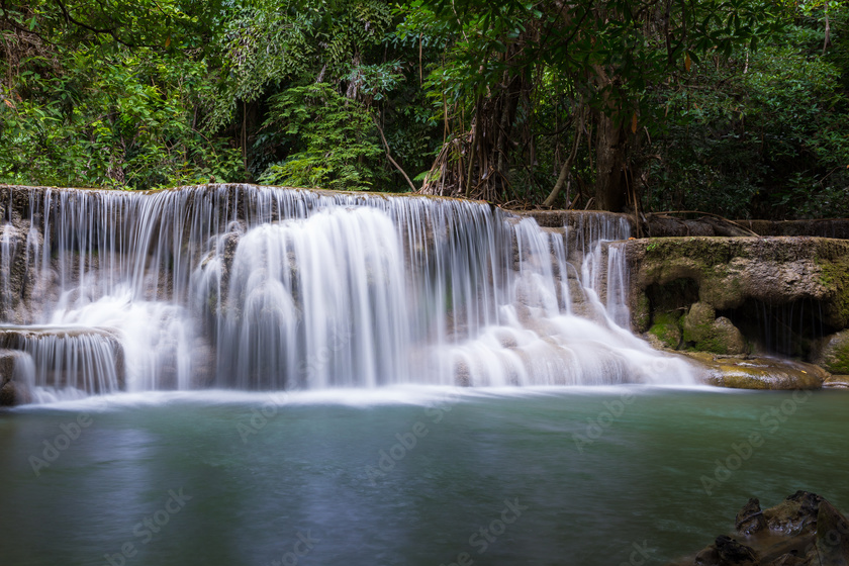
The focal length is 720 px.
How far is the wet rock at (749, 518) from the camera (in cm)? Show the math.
Edges: (751, 497), (751, 534)
Actual size ≈ 18.0 cm
Size in the image = 534 − 497 = 37 px
Distance = focal length × actual size ÷ size in the image = 720 × 18.0 ÷ 37 = 350.3 cm
